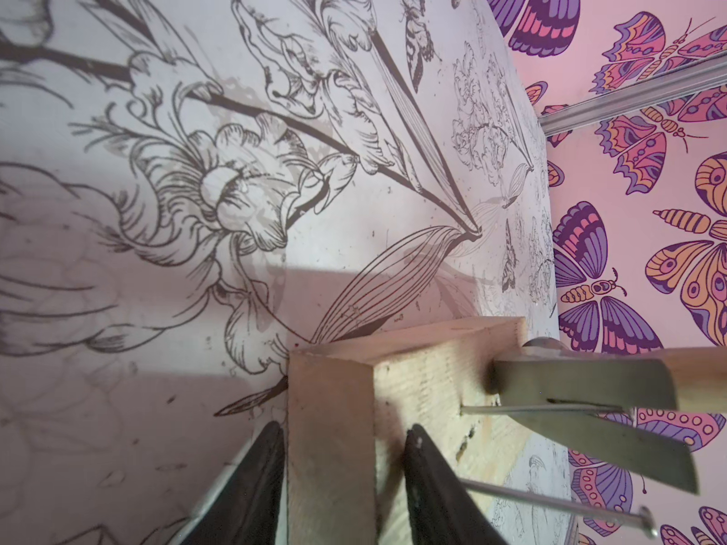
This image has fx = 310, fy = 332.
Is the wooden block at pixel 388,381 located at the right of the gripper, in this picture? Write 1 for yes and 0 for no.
1
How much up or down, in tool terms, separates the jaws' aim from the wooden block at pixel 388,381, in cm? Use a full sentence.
The up/down offset of the wooden block at pixel 388,381 from the tool axis, in the gripper's frame, is 2.1cm up.
